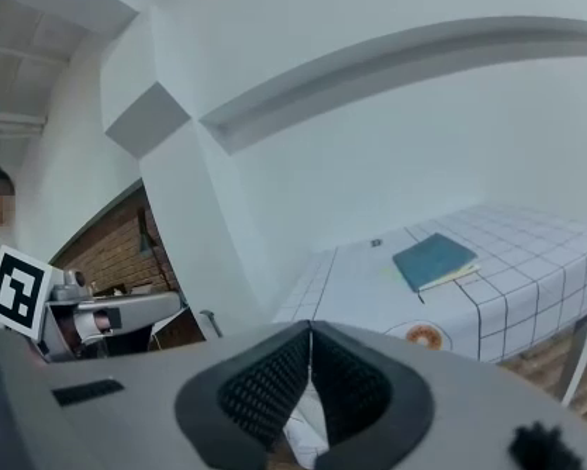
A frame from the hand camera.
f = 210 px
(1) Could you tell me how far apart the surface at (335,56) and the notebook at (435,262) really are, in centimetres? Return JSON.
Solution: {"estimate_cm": 73.5}
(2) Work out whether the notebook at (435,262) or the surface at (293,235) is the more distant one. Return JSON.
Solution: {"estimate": "surface at (293,235)"}
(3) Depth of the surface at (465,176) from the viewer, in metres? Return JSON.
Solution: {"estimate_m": 0.654}
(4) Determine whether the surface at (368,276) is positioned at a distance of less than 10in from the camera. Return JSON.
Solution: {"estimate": false}
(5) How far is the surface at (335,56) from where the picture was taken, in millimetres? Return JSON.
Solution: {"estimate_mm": 586}
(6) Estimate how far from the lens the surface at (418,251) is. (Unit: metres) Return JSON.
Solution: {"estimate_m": 0.519}
